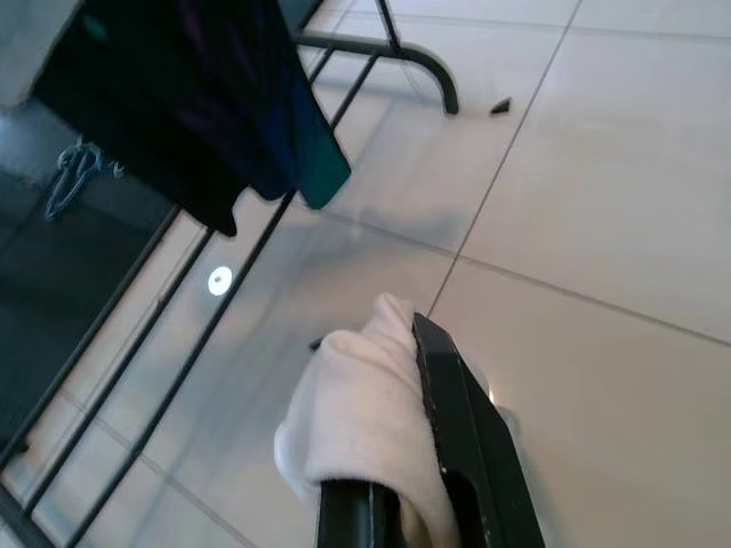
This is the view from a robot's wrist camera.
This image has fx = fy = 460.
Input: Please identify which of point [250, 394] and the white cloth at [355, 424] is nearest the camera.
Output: the white cloth at [355, 424]
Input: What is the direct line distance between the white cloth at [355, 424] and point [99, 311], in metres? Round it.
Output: 1.10 metres
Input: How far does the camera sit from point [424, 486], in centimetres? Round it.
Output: 6 centimetres
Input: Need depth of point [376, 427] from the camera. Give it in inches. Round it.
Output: 3 inches
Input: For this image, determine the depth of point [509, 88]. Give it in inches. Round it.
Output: 35 inches
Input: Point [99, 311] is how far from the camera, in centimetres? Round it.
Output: 101 centimetres
